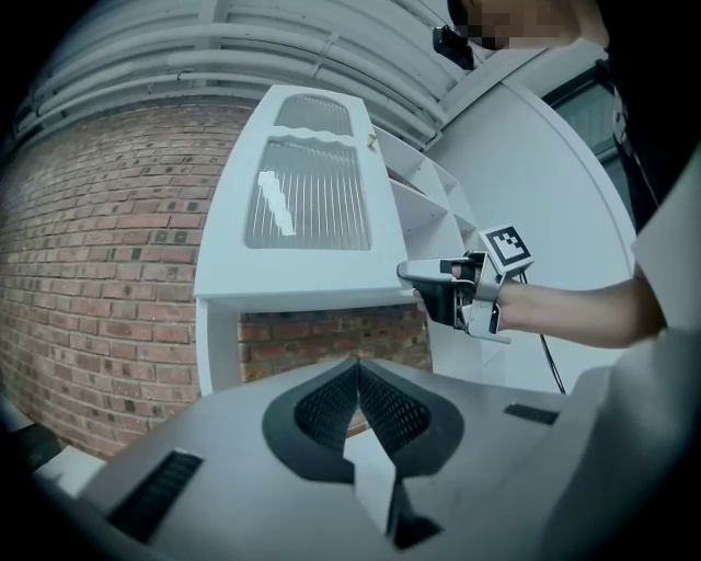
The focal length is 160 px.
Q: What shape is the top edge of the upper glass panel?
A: The top edge of the upper glass panel is curved like an arch.
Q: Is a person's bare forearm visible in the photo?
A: Yes, it is.
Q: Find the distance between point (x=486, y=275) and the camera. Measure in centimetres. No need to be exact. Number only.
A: 17
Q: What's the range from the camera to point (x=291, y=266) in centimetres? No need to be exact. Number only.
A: 21
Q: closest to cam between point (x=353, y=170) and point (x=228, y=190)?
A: point (x=228, y=190)
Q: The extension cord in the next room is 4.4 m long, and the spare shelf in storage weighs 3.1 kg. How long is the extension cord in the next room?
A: 4.4 m
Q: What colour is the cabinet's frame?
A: The cabinet's frame is white.
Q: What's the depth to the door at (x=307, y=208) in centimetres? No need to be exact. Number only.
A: 25
